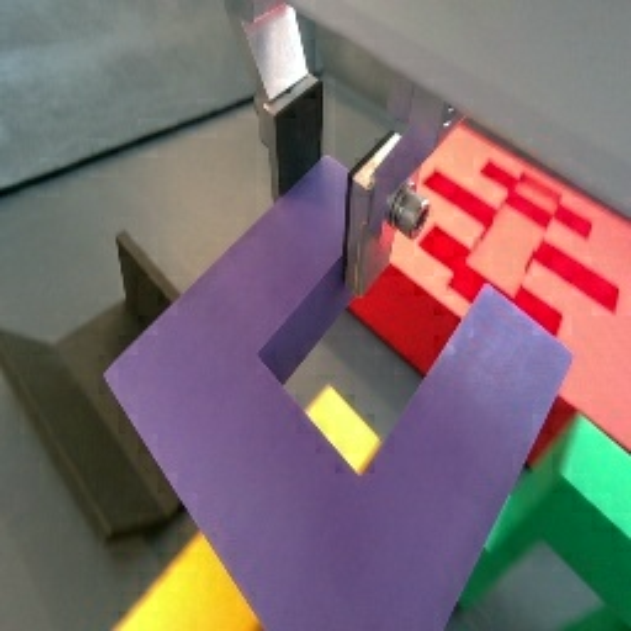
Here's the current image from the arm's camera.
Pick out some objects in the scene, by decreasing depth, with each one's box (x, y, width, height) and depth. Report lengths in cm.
red block: [350, 126, 281, 337], 31.8 cm
dark brown plastic block: [0, 234, 180, 303], 21.7 cm
yellow block: [113, 387, 267, 244], 15.6 cm
green block: [461, 417, 170, 209], 13.9 cm

